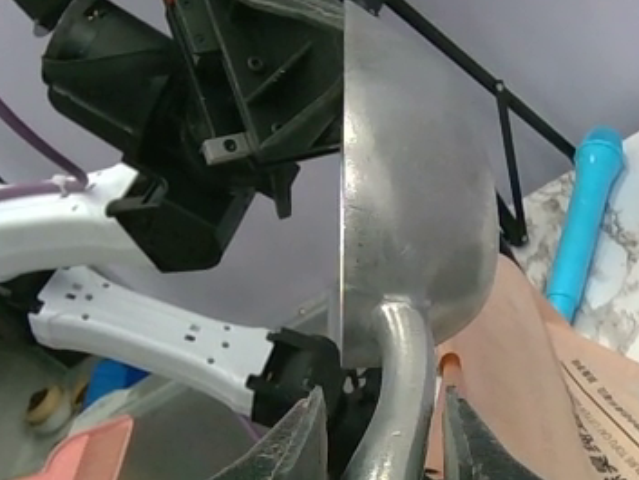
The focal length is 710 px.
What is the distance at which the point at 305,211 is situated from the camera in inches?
34.24

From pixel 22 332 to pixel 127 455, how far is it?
403 mm

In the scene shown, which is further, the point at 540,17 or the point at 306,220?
the point at 306,220

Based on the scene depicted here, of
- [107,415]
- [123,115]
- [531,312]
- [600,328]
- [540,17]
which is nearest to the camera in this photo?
[531,312]

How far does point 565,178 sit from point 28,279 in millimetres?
540

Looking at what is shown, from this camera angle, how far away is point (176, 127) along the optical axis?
0.40 meters

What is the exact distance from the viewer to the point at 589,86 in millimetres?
753

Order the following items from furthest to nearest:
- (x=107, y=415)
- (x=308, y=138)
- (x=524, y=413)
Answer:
1. (x=107, y=415)
2. (x=308, y=138)
3. (x=524, y=413)

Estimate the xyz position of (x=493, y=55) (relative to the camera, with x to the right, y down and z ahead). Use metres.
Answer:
(0.179, -0.189, 0.736)

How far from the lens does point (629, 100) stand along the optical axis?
758mm

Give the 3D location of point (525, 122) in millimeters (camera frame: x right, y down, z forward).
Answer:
(206, -118, 705)

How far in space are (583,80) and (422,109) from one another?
25.15 inches

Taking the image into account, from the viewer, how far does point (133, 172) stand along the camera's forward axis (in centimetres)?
48.7

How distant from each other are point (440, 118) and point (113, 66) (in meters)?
0.23

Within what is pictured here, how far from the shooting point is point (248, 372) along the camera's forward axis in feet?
1.94

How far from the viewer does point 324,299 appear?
3.035 feet

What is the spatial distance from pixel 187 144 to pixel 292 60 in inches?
5.33

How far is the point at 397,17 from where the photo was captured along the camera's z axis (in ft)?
2.15

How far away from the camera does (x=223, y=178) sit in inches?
16.63

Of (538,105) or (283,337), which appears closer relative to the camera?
(283,337)

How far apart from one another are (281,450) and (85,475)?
943 mm

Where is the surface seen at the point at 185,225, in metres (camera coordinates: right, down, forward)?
(-0.079, -0.008, 0.444)
